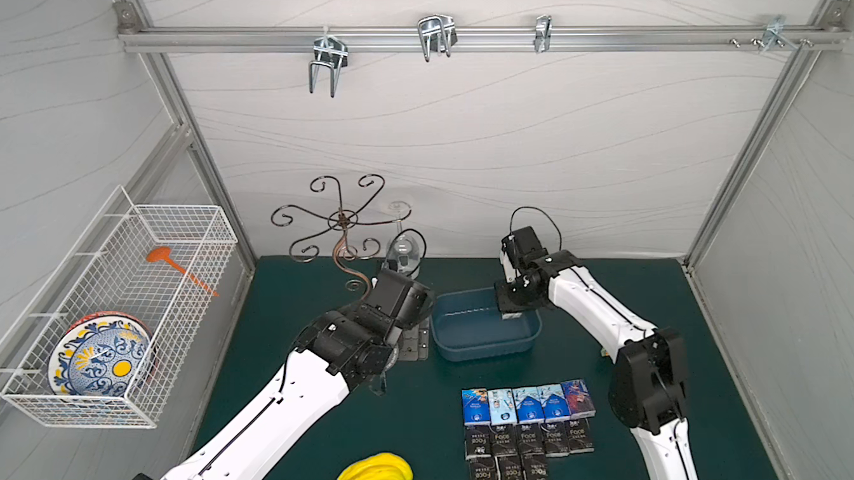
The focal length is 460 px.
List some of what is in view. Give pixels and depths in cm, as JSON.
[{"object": "tilted black Face pack", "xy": [511, 468], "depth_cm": 86.3}, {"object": "black tissue pack on edge", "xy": [483, 472], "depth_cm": 85.6}, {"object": "red blue tissue pack", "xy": [576, 391], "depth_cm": 95.9}, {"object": "white blue tissue pack", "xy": [504, 411], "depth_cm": 93.2}, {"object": "dark blue tissue pack", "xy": [475, 401], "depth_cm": 94.4}, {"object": "black tissue pack top", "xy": [580, 437], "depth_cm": 90.5}]
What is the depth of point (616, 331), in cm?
63.9
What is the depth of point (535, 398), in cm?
95.5
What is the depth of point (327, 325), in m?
0.516
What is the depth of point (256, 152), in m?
1.013
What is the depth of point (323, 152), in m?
1.025
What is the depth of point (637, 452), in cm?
67.9
